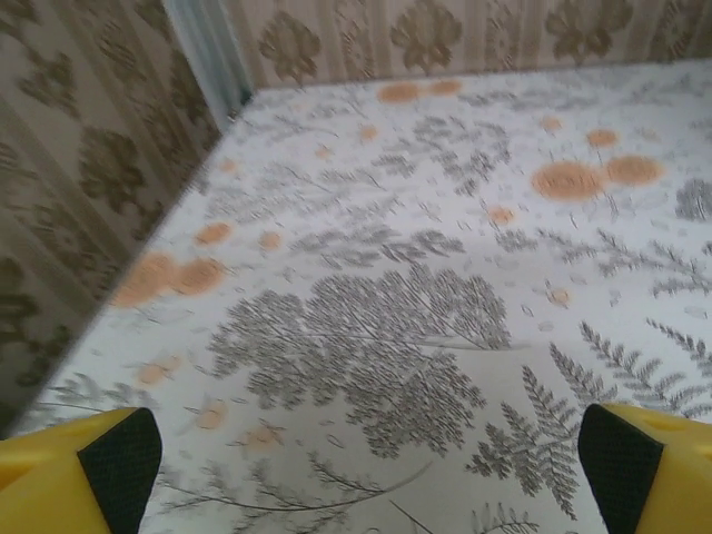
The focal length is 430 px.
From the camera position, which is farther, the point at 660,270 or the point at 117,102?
the point at 117,102

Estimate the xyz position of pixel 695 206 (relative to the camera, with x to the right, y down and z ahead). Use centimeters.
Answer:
(19.1, -3.5, 24.4)

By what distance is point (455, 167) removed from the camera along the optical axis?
305mm

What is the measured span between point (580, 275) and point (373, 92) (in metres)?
0.262

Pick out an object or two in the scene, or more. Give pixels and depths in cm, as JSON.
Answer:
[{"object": "patterned table", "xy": [367, 200], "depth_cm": 29.6}]

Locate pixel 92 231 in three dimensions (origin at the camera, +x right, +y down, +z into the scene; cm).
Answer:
(-21.1, -2.8, 34.0)

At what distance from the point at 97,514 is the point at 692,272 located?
0.849ft

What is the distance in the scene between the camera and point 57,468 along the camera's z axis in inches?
2.63

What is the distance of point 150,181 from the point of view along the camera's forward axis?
397 millimetres

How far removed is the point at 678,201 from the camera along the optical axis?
0.816ft

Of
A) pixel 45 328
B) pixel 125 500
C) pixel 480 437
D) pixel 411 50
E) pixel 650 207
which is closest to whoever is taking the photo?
pixel 125 500

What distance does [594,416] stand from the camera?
0.291ft

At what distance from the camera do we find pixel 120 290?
27.7 cm

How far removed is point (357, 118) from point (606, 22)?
234 millimetres

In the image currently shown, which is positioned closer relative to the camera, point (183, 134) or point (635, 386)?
point (635, 386)

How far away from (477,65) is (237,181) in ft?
0.867

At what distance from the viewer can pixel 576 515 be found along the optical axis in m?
0.156

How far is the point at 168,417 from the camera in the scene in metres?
0.210
